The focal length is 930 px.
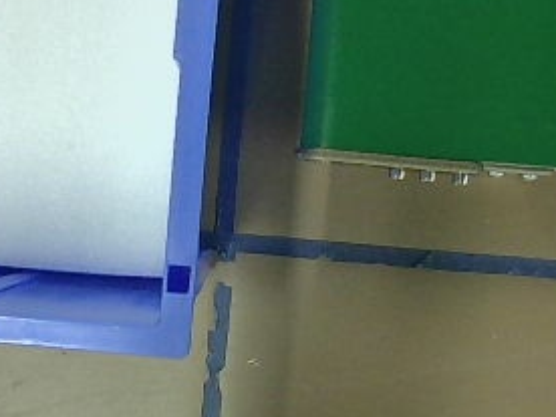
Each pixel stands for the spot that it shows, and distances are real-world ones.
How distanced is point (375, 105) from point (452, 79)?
0.035 m

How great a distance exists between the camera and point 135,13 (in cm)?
44.5

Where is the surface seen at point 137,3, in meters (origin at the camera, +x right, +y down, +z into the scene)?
(-0.066, -0.097, 0.445)

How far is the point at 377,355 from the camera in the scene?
47.9cm

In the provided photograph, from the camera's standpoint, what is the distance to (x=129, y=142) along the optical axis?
444 millimetres

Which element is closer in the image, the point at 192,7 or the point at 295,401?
the point at 192,7

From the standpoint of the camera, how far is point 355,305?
47.9 centimetres

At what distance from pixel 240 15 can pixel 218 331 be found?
161 millimetres

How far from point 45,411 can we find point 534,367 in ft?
0.835

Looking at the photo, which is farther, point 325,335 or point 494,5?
point 325,335

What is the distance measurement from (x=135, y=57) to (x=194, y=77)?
4.05 inches

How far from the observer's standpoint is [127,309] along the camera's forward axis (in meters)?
0.383

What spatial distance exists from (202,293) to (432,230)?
0.122m

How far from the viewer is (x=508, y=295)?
1.574 feet

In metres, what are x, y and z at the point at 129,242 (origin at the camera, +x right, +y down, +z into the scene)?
(-0.071, 0.016, 0.443)

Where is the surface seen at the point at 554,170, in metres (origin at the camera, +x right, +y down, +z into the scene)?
(0.121, -0.017, 0.411)

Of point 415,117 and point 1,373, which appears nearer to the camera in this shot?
point 415,117

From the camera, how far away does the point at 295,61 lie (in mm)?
478

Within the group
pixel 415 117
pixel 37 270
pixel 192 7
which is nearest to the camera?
pixel 192 7

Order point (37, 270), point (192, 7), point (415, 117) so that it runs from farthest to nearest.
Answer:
point (37, 270) > point (415, 117) > point (192, 7)

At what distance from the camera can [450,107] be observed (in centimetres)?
40.8

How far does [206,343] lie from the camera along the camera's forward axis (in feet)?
1.566

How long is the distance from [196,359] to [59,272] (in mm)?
84
